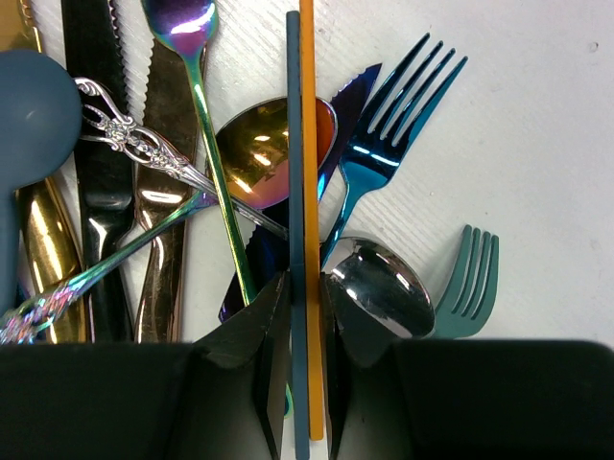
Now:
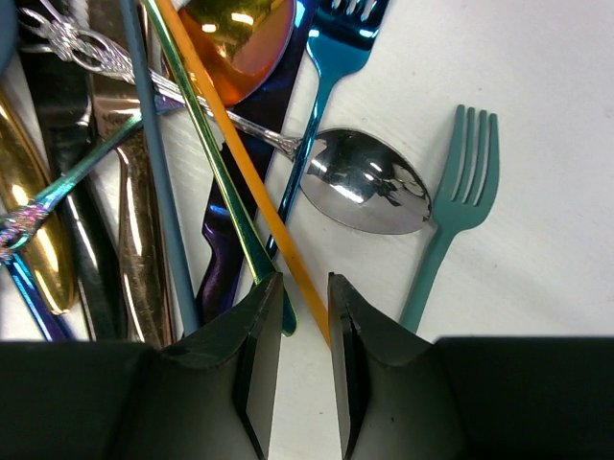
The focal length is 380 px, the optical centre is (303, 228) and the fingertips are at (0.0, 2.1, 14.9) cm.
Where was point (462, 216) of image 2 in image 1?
[460, 327]
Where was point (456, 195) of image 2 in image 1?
[456, 308]
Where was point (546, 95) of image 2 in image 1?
[543, 224]
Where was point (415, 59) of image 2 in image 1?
[433, 182]
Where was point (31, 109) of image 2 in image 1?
[74, 190]
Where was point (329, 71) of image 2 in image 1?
[357, 185]
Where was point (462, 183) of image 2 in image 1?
[463, 296]
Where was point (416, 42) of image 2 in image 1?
[436, 169]
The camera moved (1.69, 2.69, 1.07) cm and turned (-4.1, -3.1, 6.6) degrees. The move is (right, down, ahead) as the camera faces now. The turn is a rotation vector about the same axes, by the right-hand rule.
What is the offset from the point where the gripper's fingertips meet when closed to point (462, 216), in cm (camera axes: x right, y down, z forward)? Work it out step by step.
In image 1: (460, 327)
Lens distortion: small
Without the rotation = (460, 327) rotated by (4.1, 3.1, -6.6) degrees = (491, 281)
Disparity in y = 281 - 216 = 65 px
Pixels from centre = 281 - 228 = 53 px
Depth = (focal length × move down - pixels from centre × move ahead) / disparity = (380 × 2.69 - 53 × 1.07) / 65 = (1022.2 - 56.71) / 65 = 965.49 / 65 = 14.9 cm
Right of the camera = (x - centre x) × depth / focal length = (462 - 303) × 14.9 / 380 = 6.2 cm
Down from the camera = (y - centre y) × depth / focal length = (216 - 228) × 14.9 / 380 = -0.5 cm
Offset = (right, down, depth) - fingertips = (6.2, -0.5, 14.9) - (0.0, 2.1, 14.9) = (6.2, -2.6, 0.0) cm
Between the fingers? no
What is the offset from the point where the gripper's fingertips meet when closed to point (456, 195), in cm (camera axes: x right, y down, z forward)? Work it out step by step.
In image 1: (456, 308)
Lens distortion: small
Without the rotation = (456, 308) rotated by (4.1, 3.1, -6.6) degrees = (485, 262)
Disparity in y = 262 - 195 = 67 px
Pixels from centre = 262 - 228 = 34 px
Depth = (focal length × move down - pixels from centre × move ahead) / disparity = (380 × 2.69 - 34 × 1.07) / 67 = (1022.2 - 36.38) / 67 = 985.82 / 67 = 14.7 cm
Right of the camera = (x - centre x) × depth / focal length = (456 - 303) × 14.7 / 380 = 5.9 cm
Down from the camera = (y - centre y) × depth / focal length = (195 - 228) × 14.7 / 380 = -1.3 cm
Offset = (right, down, depth) - fingertips = (5.9, -1.3, 14.7) - (0.0, 2.1, 14.9) = (5.9, -3.4, -0.2) cm
Between the fingers? no
